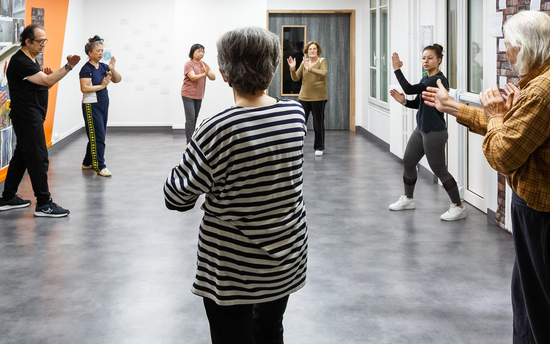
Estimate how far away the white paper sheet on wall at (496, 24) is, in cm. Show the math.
Edges: (496, 12), (496, 37)
Real size ≈ 19.2 cm
Apparent size = 37 − 12 = 25 px
Focal length ≈ 620 px
Depth = focal length × real size / apparent size = 620 × 19.2 / 25 = 476.2 cm
